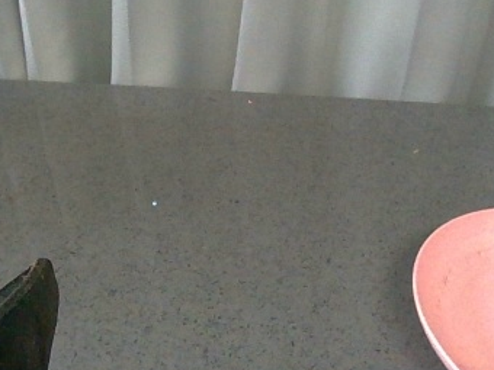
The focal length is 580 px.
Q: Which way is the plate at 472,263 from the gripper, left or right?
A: right
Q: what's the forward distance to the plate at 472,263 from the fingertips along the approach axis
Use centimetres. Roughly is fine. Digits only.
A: 28
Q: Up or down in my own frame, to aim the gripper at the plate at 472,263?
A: down
